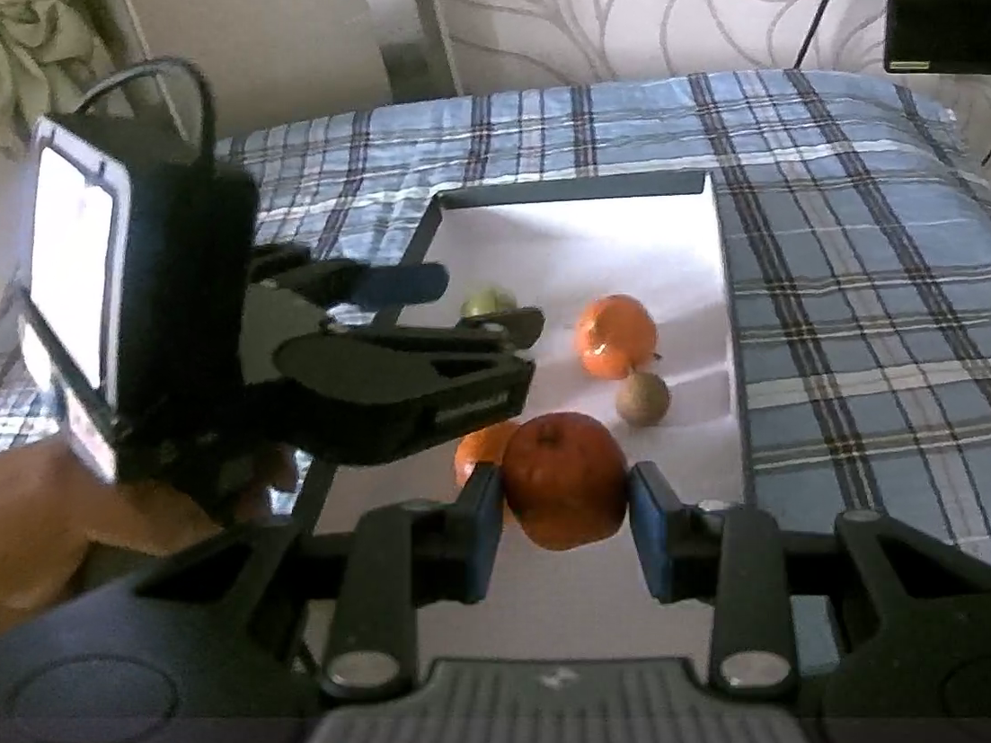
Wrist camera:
(1) Is the larger orange located at <613, 331> too wide for the robot's fingers, which open to 6 cm?
A) Yes
B) No
Solution: B
(2) Image question: is the larger orange located at <613, 331> up or down from the white tray located at <583, 603>?
A) down
B) up
Solution: B
(3) Up or down in the image: which way must the small brown fruit located at <642, 400> move to reach the white tray located at <583, 603>?
A) down
B) up
Solution: A
